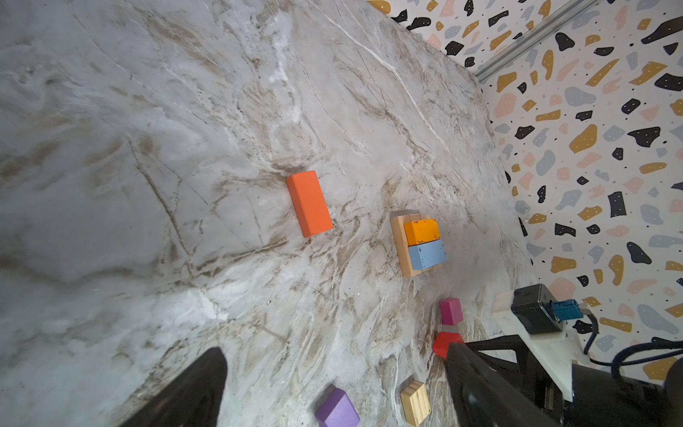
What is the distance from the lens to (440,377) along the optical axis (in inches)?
12.68

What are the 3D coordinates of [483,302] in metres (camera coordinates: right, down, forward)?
(0.260, 0.133, 0.433)

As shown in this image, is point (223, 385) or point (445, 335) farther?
point (445, 335)

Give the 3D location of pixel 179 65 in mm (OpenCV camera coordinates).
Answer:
(-139, -128, 210)

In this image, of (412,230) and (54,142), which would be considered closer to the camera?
(54,142)

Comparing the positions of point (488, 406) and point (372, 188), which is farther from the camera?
point (372, 188)

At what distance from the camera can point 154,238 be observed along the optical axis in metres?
0.173

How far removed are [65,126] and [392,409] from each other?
36.0cm

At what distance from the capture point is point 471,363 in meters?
0.079

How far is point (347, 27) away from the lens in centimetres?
37.1

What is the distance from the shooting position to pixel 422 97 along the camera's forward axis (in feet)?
1.531

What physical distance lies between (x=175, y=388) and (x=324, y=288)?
0.586 ft

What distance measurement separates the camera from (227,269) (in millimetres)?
197

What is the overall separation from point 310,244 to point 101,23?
9.07 inches

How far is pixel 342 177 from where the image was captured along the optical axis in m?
0.296

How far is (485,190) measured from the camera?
554 millimetres

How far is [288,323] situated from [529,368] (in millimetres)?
247
